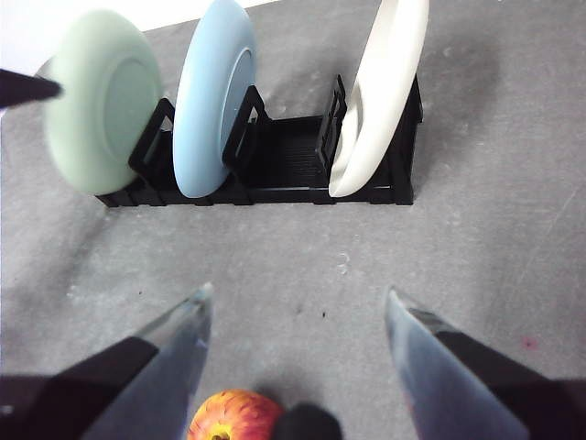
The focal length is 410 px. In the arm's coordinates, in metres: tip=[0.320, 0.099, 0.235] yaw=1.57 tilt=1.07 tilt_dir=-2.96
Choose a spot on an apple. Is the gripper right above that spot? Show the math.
Apple: pixel (233, 415)
Where the gripper would land: (394, 438)
Error right in the picture ≈ -0.100 m
Error up in the picture ≈ 0.008 m
Picture right, in the arm's axes = (cos(yaw), sin(yaw)) = (cos(1.57), sin(1.57)) = (0.001, 1.000)
Picture up, in the arm's axes = (-sin(yaw), cos(yaw)) = (-1.000, 0.001)
Move = error right · picture right + error up · picture up = -0.100 · (0.001, 1.000) + 0.008 · (-1.000, 0.001) = (-0.008, -0.100) m
New position = tip + move = (0.320, 0.099) + (-0.008, -0.100) = (0.312, -0.001) m
Length of the move = √((-0.008)² + (-0.100)²) = 0.100 m
Lined up (within 0.02 m)? 0.100 ≥ 0.02, so no
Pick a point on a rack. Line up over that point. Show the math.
Rack: pixel (276, 156)
Where the gripper would land: (394, 438)
Error right in the picture ≈ -0.096 m
Error up in the picture ≈ 0.302 m
Picture right, in the arm's axes = (cos(yaw), sin(yaw)) = (cos(1.57), sin(1.57)) = (0.001, 1.000)
Picture up, in the arm's axes = (-sin(yaw), cos(yaw)) = (-1.000, 0.001)
Move = error right · picture right + error up · picture up = -0.096 · (0.001, 1.000) + 0.302 · (-1.000, 0.001) = (-0.302, -0.096) m
New position = tip + move = (0.320, 0.099) + (-0.302, -0.096) = (0.018, 0.003) m
Length of the move = √((-0.302)² + (-0.096)²) = 0.317 m
Lined up before moving (within 0.02 m)? 0.317 ≥ 0.02, so no
